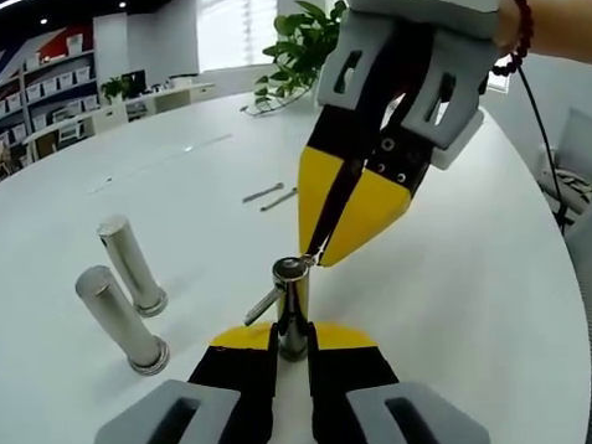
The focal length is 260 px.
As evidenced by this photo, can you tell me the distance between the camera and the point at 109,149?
1.617ft

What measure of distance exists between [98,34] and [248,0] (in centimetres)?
312.0

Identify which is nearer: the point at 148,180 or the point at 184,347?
the point at 184,347

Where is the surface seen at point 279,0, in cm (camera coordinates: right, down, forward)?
(-16.1, -247.4, 216.1)

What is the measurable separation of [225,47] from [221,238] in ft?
12.840

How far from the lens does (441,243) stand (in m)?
0.200

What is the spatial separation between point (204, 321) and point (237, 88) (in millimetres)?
3702

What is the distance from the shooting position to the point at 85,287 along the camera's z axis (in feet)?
0.261

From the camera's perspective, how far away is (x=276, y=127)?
538mm

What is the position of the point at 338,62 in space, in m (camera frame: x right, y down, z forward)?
(0.021, -0.076, 0.108)

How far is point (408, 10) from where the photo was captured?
0.081 meters

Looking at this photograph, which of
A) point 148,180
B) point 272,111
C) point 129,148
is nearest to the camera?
point 148,180

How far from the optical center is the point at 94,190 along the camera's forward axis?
0.993 ft

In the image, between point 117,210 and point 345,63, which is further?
point 117,210

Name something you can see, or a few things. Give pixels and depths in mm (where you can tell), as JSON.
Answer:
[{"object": "short steel pin", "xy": [293, 298], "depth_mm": 101}, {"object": "thin cotter pin", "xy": [267, 303]}]

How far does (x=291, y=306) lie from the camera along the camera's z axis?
10.4 centimetres

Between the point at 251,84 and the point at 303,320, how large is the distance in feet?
11.600

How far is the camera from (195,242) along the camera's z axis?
20.9 cm
